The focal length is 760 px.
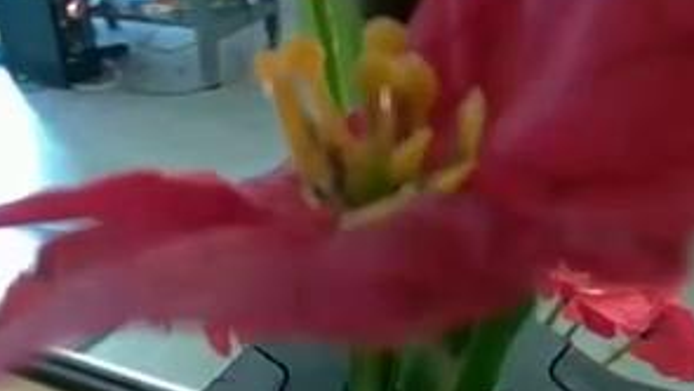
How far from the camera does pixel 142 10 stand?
3.60 m

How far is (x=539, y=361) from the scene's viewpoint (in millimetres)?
74

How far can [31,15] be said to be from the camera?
352.2 centimetres

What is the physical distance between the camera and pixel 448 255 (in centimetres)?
6.6

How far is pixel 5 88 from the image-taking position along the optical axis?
3713mm
